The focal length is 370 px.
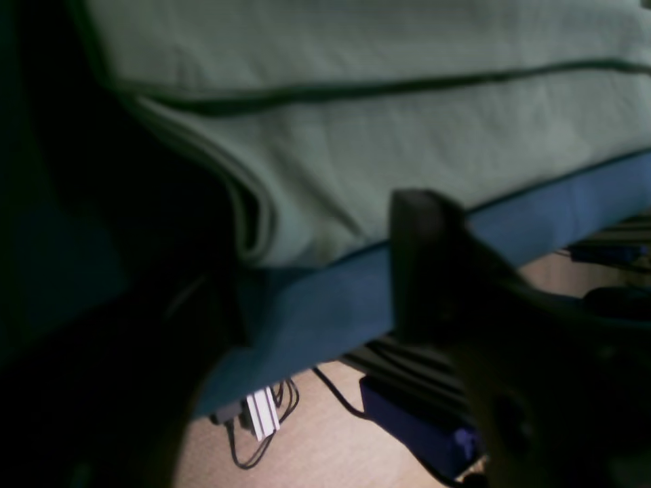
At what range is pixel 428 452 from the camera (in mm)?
312

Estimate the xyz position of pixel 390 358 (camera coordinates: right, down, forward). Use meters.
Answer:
(0.063, 0.112, 0.355)

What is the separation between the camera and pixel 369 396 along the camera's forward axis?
0.38m

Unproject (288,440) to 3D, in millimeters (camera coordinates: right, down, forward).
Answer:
(-93, 503, 938)

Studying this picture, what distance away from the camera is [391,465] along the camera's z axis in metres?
1.13

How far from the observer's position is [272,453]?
0.92 m

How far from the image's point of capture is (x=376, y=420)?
0.37m

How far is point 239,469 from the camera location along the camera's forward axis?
0.87 m

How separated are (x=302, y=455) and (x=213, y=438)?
25.4cm

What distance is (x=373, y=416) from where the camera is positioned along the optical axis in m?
0.38

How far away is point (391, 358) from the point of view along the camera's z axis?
35.3 centimetres

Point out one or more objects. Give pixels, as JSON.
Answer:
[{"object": "T-shirt", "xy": [374, 123]}]
